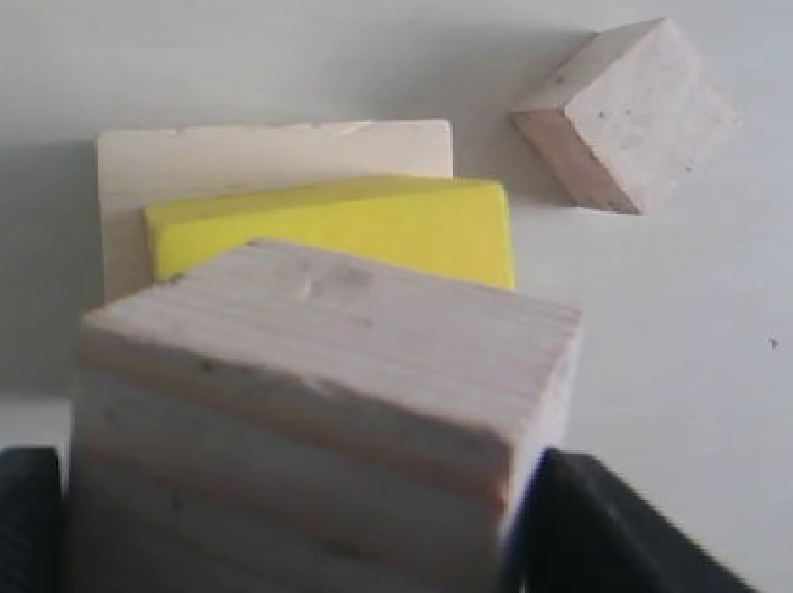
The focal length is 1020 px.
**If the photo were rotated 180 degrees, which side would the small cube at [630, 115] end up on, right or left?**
left

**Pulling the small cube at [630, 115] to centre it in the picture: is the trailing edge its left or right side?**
right

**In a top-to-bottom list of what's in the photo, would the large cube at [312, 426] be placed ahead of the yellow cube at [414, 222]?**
no

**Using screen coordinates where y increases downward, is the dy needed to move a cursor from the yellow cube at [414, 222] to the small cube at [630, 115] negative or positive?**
negative

